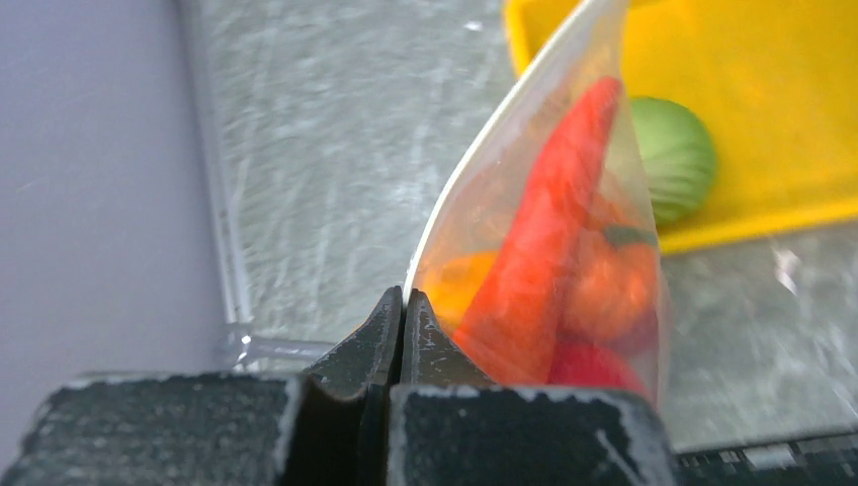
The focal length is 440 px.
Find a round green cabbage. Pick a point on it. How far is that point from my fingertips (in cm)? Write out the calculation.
Where the fingertips would meet: pixel (409, 297), depth ≈ 14.9 cm
Round green cabbage: pixel (674, 141), depth ≈ 30.1 cm
Forward = object depth − fingertip depth = 30.1 − 14.9 = 15.2 cm
Right of the fingertips ≈ 17.7 cm
Down from the fingertips ≈ -9.0 cm
Straight-line distance = √(forward² + right² + down²) = √(15.2² + 17.7² + (-9.0)²) = 25.0 cm
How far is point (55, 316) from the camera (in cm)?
36.3
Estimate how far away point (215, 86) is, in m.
0.551
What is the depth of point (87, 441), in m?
0.031
